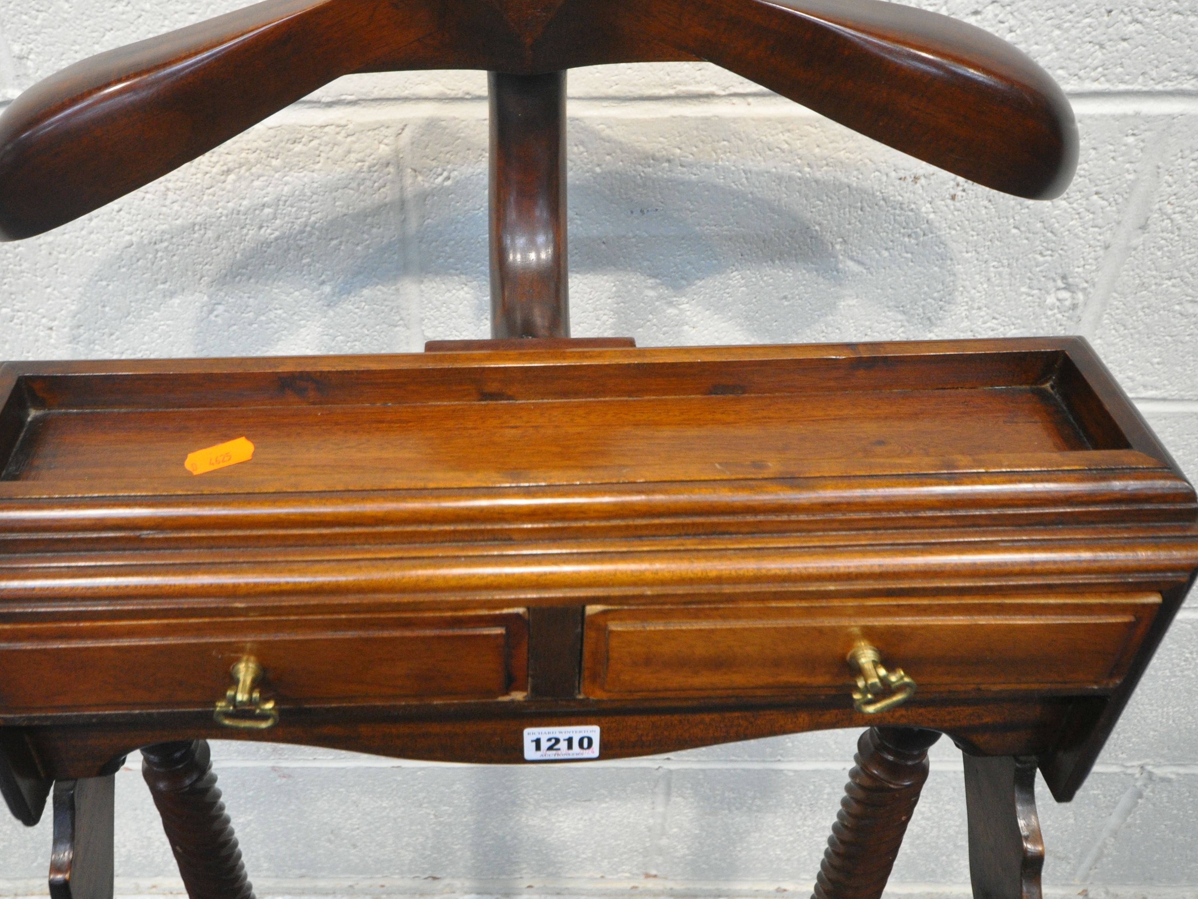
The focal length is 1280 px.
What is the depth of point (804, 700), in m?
0.512
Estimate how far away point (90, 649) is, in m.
0.481
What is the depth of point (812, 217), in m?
0.716
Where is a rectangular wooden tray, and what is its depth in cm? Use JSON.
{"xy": [551, 546], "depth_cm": 46.9}
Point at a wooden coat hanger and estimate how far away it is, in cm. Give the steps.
Position in the image: (528, 21)
Opposite edges: (0, 120), (1023, 54)
Apparent size = sqrt((1023 - 0)^2 + (120 - 54)^2) = 1025 px
Real size: about 37.3 cm
Distance from the camera = focal length * real size / apparent size = 1280 * 37.3 / 1025 = 46.6 cm
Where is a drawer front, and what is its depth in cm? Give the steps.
Position in the image: (847, 624)
Opposite edges: (584, 654), (1143, 634)
Apparent size = sqrt((1143 - 584)^2 + (654 - 634)^2) = 559 px
Real size: about 21.3 cm
Distance from the camera = focal length * real size / apparent size = 1280 * 21.3 / 559 = 48.8 cm
